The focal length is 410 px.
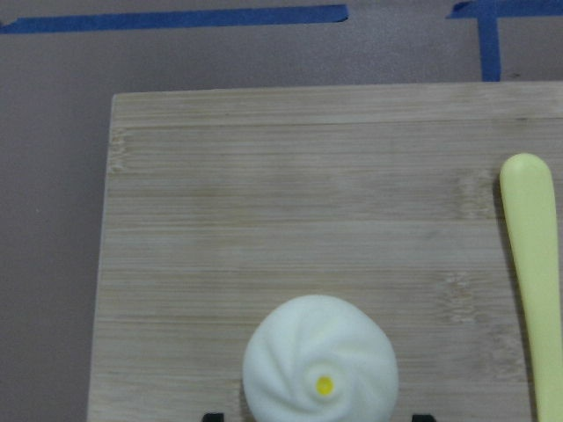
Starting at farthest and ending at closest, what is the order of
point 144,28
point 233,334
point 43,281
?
point 144,28
point 43,281
point 233,334

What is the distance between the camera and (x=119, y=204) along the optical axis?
18.9cm

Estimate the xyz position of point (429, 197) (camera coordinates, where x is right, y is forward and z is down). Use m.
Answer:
(0.065, 0.180, -0.005)

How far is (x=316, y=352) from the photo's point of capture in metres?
0.141

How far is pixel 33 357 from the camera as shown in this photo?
0.193m

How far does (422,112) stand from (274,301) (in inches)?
4.29

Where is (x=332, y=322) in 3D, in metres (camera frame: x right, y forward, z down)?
(0.018, 0.148, 0.041)

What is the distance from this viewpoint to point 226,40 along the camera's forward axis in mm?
215

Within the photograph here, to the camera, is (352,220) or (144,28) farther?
(144,28)

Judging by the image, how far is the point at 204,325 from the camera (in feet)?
0.581

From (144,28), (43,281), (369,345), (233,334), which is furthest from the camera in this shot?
(144,28)

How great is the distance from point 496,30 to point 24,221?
25.9cm

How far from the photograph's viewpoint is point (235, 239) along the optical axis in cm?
18.3

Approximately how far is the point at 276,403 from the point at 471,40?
0.636ft

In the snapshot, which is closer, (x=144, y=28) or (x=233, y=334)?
(x=233, y=334)

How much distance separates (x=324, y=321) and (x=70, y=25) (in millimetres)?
207

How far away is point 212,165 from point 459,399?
0.145m

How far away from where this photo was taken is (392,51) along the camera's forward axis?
8.21 inches

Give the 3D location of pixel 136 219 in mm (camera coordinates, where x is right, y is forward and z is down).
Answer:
(-67, 187, 4)

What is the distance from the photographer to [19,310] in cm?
19.7

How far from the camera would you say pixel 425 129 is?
0.608 ft

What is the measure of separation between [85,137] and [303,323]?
148 millimetres

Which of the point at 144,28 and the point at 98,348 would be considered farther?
the point at 144,28
